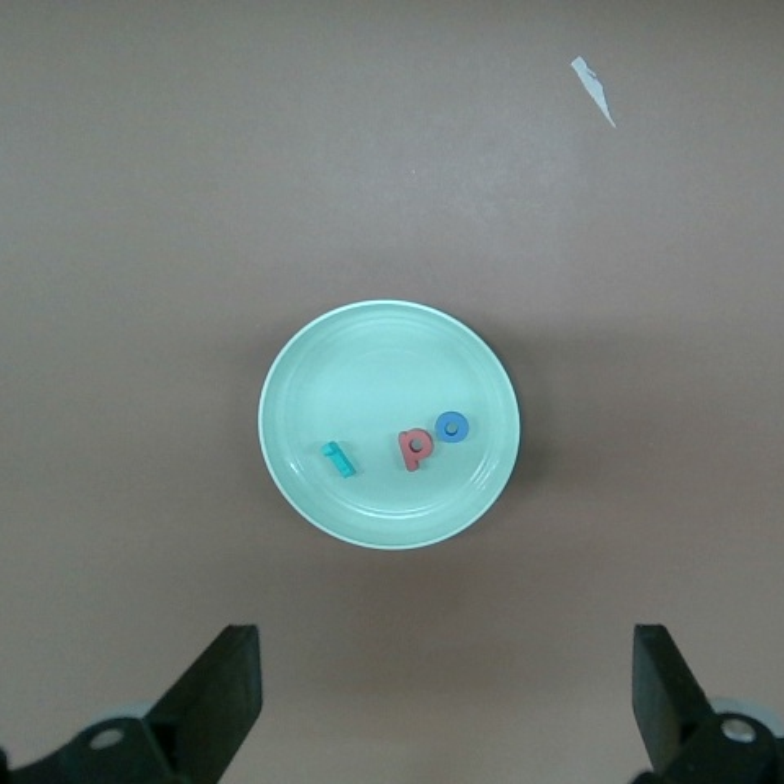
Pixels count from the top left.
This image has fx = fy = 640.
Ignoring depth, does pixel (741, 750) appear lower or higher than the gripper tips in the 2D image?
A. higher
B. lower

B

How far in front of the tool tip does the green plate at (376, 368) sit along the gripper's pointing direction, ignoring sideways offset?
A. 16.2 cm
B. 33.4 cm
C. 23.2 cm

B

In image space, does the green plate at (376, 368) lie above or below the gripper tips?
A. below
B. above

B

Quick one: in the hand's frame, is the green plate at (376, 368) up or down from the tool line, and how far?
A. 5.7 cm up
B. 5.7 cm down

A

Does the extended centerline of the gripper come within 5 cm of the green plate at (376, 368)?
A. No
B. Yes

A

